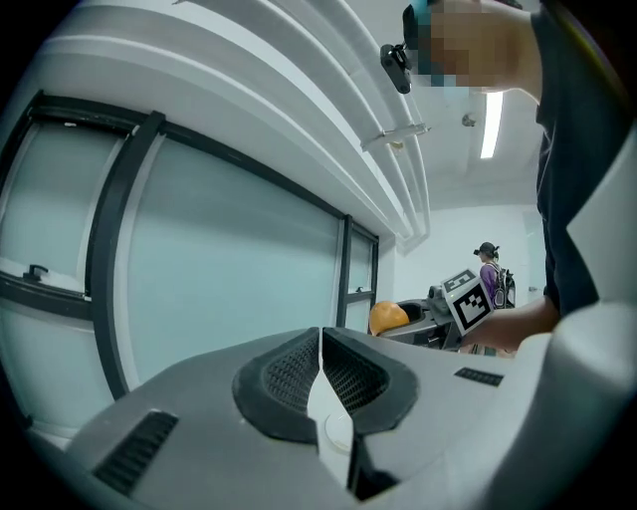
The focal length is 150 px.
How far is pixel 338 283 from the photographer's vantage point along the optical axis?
1531 mm

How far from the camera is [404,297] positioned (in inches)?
107.72

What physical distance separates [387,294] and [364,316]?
1.550 ft

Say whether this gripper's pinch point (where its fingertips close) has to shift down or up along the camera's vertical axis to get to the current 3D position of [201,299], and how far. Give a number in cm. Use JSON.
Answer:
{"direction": "down", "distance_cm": 18.5}

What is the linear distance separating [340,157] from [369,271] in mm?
1677

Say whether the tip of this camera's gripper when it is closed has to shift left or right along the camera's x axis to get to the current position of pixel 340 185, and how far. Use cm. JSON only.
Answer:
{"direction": "right", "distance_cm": 14.4}

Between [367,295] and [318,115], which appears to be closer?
[318,115]

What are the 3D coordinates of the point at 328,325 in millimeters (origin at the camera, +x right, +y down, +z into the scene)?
(85, 731, 1448)

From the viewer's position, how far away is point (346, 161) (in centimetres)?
107.1

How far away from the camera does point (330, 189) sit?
113.8 centimetres

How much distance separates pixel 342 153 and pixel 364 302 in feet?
6.20

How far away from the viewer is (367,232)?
6.667 ft

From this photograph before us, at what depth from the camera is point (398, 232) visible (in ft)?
8.34

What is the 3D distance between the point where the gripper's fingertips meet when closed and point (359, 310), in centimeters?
207.4

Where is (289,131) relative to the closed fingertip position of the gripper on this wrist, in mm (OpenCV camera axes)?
(-175, -700, 549)

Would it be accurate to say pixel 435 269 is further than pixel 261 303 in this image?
Yes

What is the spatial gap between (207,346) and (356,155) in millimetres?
1601

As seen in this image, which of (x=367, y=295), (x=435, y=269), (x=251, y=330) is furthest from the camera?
(x=435, y=269)

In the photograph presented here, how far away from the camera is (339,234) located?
5.217 feet

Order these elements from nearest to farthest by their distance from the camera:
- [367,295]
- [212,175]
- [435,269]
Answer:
[212,175] < [367,295] < [435,269]

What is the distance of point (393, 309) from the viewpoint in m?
0.23

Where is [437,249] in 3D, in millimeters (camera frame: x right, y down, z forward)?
(2268, -85, 2487)

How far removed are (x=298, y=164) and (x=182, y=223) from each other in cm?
73.8

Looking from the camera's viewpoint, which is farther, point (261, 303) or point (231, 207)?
point (261, 303)

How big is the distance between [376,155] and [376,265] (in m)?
1.65

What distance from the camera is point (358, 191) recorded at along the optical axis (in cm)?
124.1

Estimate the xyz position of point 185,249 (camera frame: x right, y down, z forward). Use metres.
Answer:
(-0.672, -0.022, 0.600)
